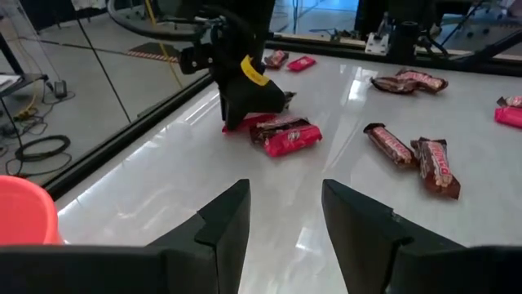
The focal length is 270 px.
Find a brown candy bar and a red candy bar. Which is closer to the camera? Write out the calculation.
Brown candy bar: at (441, 183), depth ≈ 29.3 cm
Red candy bar: at (299, 64), depth ≈ 60.5 cm
Comparison: 29.3 < 60.5
Answer: brown candy bar
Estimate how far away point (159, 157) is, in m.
0.363
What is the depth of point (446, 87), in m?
0.522
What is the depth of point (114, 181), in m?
0.327
